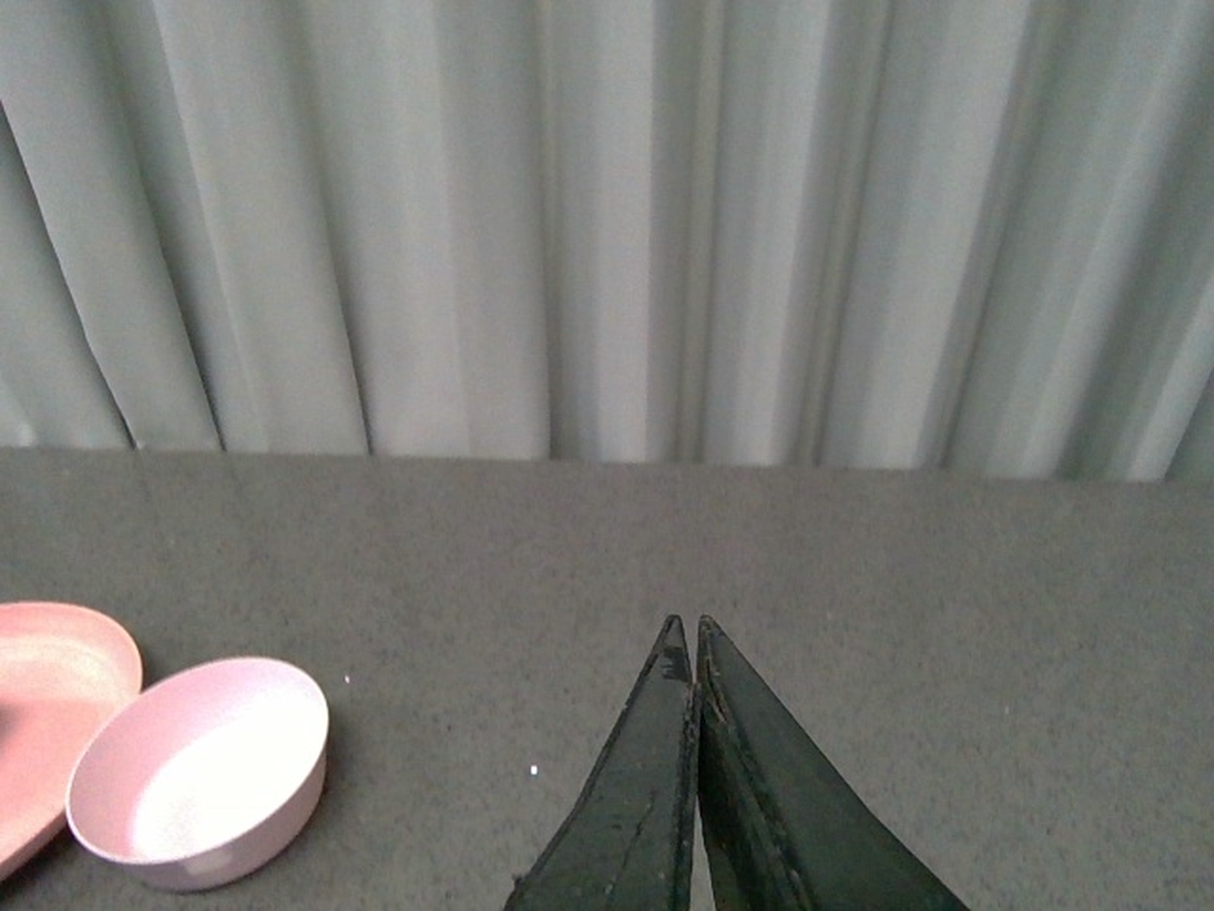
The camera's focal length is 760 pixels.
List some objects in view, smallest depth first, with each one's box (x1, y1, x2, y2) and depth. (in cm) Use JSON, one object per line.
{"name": "pink bowl", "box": [66, 657, 328, 890], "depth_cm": 41.3}
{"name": "pink plate", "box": [0, 602, 142, 881], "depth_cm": 48.2}
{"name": "gray curtain", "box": [0, 0, 1214, 478], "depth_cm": 60.5}

